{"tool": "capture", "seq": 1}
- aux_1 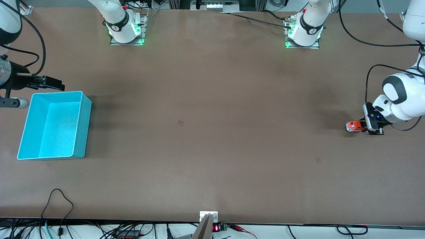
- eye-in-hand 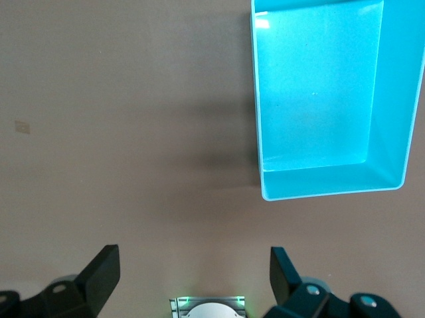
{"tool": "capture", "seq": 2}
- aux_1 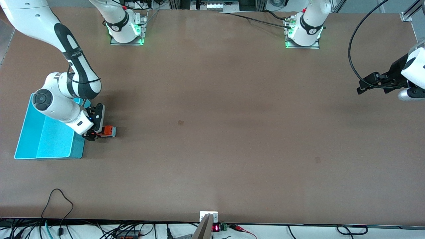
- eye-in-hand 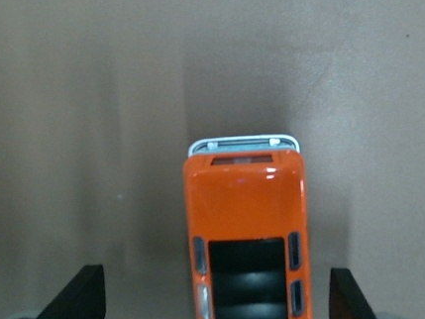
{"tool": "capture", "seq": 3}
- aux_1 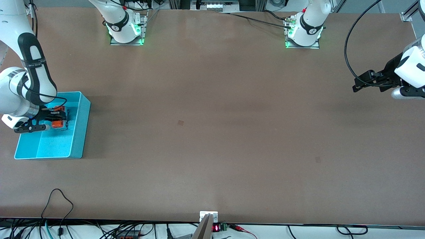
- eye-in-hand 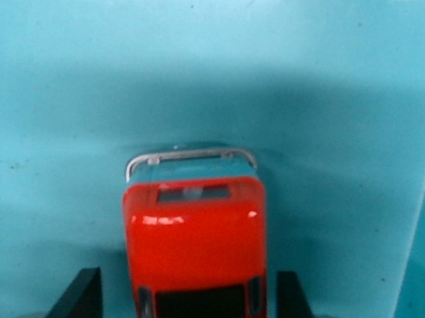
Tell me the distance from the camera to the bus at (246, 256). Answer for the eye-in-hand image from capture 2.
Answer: 0.147 meters
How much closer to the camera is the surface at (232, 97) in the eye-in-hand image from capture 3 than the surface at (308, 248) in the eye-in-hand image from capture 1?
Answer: 0.433 meters
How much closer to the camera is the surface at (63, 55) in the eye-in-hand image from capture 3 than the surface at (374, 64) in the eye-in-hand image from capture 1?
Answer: 0.295 meters
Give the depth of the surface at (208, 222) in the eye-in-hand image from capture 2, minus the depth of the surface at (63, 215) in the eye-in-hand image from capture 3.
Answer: -0.040 meters
